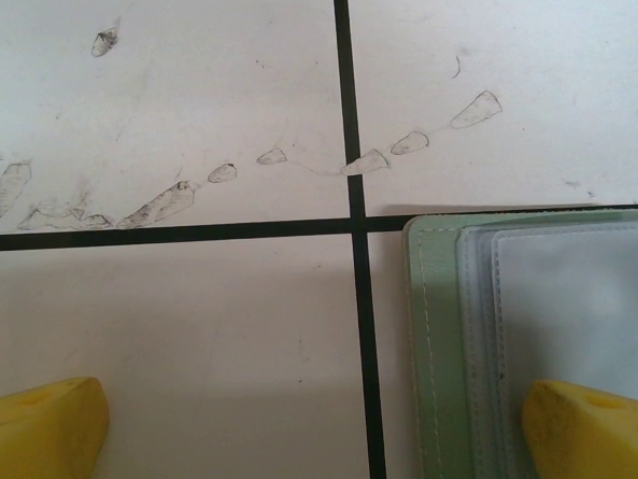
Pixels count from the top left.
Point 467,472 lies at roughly 0.099 metres from the camera.
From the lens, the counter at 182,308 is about 0.100 metres away.
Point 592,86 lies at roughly 0.119 metres from the camera.
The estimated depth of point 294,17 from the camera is 0.115 metres.
